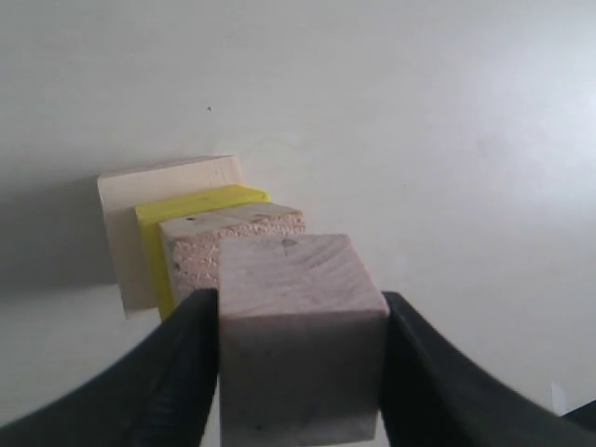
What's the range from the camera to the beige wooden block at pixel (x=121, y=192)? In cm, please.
25.0
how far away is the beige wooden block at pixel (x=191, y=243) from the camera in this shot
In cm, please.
15.7
